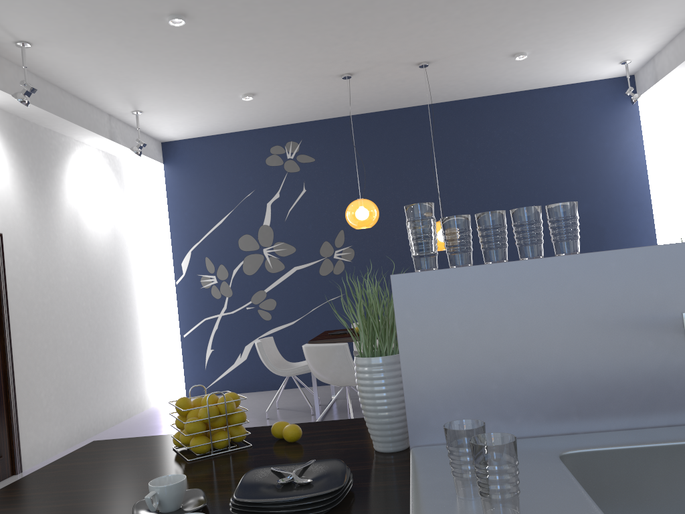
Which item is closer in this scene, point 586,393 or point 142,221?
point 586,393

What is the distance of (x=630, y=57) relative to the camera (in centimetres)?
679

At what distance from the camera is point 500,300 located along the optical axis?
52.4 inches

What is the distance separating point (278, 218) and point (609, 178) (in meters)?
4.25

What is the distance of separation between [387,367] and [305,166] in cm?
661

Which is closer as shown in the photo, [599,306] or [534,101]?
[599,306]

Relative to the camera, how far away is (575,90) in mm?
7528

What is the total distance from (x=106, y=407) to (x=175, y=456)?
538 cm

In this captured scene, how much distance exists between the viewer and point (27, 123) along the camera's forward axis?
5.72m

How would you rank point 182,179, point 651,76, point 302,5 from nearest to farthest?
point 302,5 < point 651,76 < point 182,179

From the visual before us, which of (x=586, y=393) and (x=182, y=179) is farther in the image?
(x=182, y=179)

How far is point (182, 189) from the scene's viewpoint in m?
8.08

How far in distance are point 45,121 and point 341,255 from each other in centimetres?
376

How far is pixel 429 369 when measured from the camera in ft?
4.41

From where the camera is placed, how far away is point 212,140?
8063 millimetres

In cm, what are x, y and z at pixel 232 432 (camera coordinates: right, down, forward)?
(-32, 51, 173)

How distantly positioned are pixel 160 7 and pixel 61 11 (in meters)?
0.70

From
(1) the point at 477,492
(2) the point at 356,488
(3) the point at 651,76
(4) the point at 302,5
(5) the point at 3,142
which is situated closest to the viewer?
(1) the point at 477,492

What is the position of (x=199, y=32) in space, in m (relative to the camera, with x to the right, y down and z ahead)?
(-1.19, -1.86, 4.93)

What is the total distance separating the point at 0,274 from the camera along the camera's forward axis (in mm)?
5081

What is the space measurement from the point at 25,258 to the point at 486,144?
17.9 ft

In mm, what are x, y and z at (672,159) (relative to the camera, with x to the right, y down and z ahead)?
(4084, -1204, 7338)

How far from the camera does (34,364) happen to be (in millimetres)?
5405
